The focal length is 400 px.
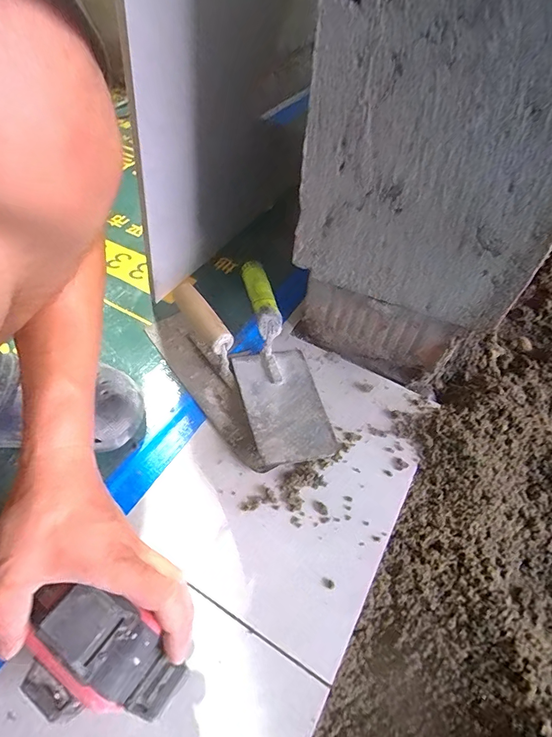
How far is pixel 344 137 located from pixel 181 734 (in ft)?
1.657

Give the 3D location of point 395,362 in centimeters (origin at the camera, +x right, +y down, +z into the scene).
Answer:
(15.9, -0.8, 53.7)

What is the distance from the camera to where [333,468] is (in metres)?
0.449

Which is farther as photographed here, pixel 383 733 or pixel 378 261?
pixel 378 261

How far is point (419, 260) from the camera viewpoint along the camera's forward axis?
15.91 inches

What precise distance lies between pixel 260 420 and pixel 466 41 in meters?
0.370

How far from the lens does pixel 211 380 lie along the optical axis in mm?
513

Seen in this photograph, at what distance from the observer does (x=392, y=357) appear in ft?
1.753

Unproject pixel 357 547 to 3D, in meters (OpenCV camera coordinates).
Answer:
(0.081, 0.177, 0.398)

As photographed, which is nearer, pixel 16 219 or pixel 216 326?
pixel 16 219

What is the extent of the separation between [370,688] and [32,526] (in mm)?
294

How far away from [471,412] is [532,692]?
0.276 m

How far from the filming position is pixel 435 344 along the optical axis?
1.569 ft

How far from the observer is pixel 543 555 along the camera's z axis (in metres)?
0.458

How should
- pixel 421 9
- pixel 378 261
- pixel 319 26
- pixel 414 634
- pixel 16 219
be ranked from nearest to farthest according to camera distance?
pixel 16 219
pixel 421 9
pixel 319 26
pixel 414 634
pixel 378 261

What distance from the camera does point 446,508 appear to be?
0.427m

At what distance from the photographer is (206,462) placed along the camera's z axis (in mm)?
444

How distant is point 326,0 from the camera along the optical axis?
30.1cm

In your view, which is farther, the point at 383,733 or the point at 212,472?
the point at 212,472

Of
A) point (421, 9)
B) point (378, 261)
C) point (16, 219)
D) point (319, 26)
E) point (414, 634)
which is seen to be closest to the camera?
point (16, 219)

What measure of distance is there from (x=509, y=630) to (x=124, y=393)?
43.1 cm

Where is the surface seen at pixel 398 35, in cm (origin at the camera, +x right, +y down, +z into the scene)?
(9.0, -24.3, 29.4)

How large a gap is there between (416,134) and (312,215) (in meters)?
0.127
